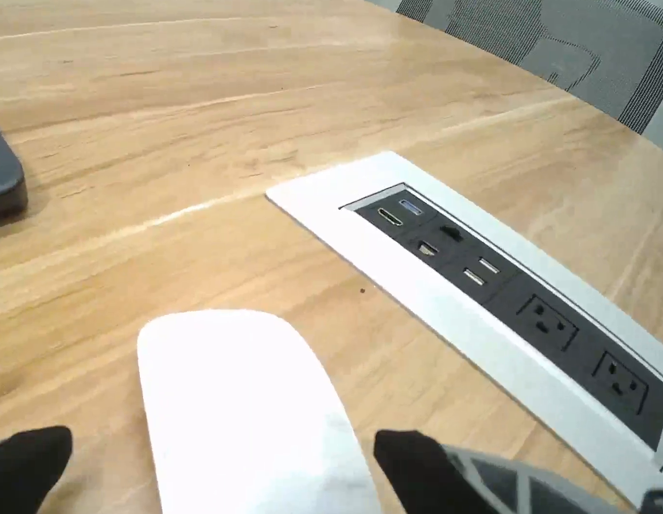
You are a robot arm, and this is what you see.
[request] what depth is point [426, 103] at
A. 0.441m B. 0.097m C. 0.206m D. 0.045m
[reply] A
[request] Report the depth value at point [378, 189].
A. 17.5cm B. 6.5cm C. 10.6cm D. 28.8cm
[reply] D
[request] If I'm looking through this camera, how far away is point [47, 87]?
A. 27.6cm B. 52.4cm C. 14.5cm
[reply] A
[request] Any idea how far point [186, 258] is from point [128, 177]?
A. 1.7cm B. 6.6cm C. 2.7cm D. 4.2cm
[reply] B
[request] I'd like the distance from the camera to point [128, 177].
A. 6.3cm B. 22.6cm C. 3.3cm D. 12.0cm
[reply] B
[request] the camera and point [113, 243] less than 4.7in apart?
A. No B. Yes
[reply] A
